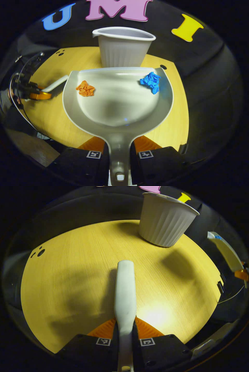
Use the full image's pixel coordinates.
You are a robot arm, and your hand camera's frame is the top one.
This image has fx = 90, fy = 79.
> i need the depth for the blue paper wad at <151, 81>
17.7 cm
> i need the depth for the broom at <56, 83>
27.0 cm
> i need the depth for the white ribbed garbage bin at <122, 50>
22.0 cm
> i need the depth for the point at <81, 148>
7.3 cm
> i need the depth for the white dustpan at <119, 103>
17.3 cm
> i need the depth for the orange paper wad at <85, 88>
17.4 cm
